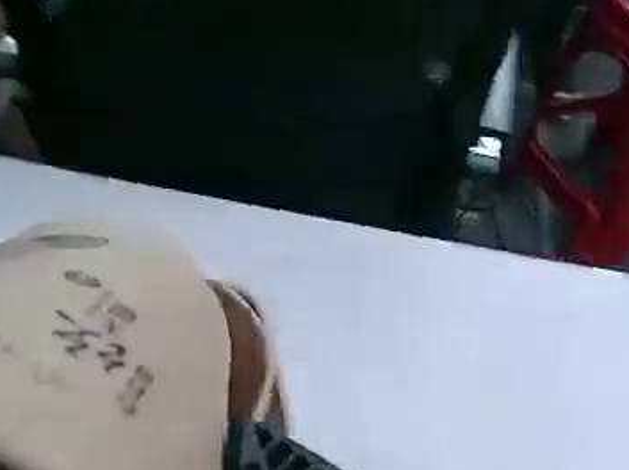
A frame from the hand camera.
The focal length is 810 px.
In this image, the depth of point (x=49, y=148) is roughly twenty-nine inches.
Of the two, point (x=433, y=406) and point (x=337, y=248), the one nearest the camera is point (x=433, y=406).
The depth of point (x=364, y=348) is eighteen inches.
